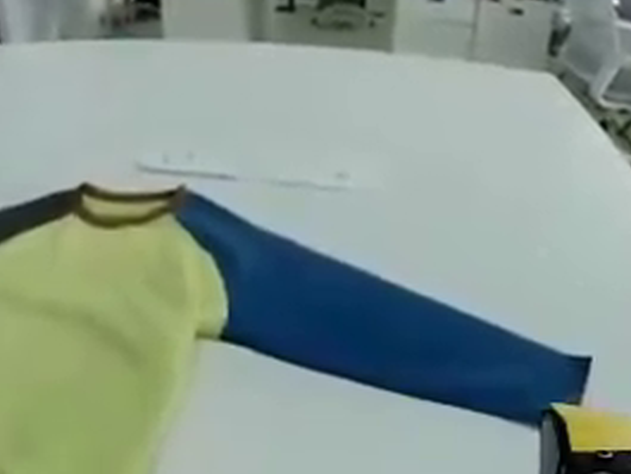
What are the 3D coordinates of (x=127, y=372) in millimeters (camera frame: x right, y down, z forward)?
(-139, 105, 353)

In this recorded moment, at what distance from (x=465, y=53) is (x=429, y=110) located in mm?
1684

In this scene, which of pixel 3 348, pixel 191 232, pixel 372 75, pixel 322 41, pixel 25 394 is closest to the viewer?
pixel 25 394

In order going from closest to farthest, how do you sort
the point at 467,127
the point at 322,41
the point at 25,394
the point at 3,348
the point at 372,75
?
1. the point at 25,394
2. the point at 3,348
3. the point at 467,127
4. the point at 372,75
5. the point at 322,41

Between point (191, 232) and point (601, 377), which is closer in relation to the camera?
point (601, 377)

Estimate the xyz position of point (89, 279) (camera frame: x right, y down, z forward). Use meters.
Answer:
(-0.209, 0.043, 0.436)

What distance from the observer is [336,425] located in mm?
347

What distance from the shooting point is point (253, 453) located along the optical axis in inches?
12.75

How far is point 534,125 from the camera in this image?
0.810 m

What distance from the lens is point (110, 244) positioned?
484 millimetres

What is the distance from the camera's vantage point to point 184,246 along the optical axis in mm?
487

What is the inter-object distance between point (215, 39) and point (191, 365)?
7.535 ft

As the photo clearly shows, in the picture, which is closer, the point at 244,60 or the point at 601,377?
the point at 601,377

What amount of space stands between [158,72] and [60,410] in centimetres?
77.1

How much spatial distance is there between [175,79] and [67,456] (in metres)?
0.760

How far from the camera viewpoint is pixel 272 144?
69.6 cm

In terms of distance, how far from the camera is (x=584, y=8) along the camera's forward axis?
75.66 inches

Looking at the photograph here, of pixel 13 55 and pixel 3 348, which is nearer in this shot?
pixel 3 348

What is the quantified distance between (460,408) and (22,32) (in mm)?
3095

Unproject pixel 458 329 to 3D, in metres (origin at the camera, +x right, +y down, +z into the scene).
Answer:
(0.125, 0.081, 0.423)

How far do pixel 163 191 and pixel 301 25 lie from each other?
4092 millimetres

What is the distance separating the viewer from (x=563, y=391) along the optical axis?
366 mm

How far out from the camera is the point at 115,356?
1.199ft
